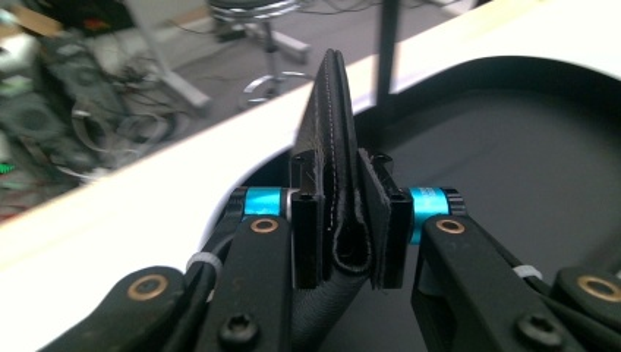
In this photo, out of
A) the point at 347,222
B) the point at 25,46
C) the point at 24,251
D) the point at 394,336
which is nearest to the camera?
the point at 347,222

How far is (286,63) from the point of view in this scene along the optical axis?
1.59 meters

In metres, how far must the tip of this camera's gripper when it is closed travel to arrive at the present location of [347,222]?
0.02

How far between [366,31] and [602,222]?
1778mm

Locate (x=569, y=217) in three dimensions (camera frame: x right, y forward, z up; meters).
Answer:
(0.150, 0.183, -0.024)

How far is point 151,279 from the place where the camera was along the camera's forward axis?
6.1 centimetres

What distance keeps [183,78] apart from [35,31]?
0.86 m

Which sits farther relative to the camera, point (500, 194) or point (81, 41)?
point (81, 41)

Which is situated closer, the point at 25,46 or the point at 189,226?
the point at 189,226

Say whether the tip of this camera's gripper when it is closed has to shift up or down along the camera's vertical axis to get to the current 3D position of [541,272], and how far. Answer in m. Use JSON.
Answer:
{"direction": "down", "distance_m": 0.042}

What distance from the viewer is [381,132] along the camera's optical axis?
0.751 ft

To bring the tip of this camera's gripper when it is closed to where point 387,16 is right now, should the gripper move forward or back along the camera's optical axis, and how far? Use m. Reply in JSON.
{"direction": "forward", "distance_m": 0.054}

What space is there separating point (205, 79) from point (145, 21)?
34.5cm

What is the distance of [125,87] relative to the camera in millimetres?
1571

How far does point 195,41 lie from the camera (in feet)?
6.21

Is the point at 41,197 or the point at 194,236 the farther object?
the point at 41,197

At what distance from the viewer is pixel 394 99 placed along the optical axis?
9.05 inches

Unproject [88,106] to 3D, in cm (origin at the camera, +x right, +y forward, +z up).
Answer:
(-86.8, 123.3, 27.3)

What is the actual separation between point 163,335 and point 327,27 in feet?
6.56

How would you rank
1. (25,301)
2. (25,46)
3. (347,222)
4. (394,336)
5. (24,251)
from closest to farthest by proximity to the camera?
(347,222) < (394,336) < (25,301) < (24,251) < (25,46)

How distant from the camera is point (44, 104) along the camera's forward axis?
1021 millimetres

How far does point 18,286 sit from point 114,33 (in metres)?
2.40

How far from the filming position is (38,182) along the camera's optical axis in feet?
3.79

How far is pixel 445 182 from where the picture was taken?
0.685 ft

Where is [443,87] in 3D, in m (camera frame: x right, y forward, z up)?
(0.103, 0.247, 0.069)

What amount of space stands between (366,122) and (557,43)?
0.788ft

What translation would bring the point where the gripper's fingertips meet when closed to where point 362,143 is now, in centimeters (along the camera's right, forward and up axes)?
(2.8, 11.8, 3.2)
